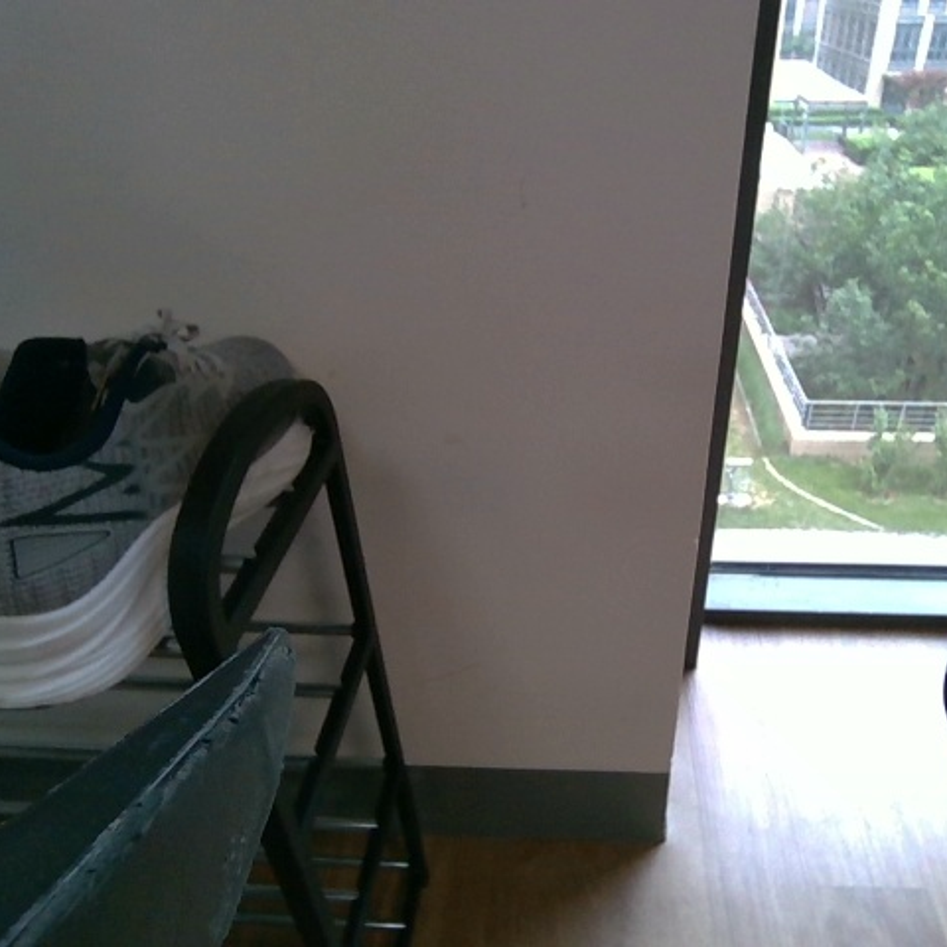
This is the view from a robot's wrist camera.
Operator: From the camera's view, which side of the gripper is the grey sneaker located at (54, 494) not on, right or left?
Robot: right
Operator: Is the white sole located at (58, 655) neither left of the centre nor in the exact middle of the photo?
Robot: no
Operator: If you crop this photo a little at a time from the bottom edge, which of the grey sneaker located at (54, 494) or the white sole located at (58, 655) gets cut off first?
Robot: the white sole
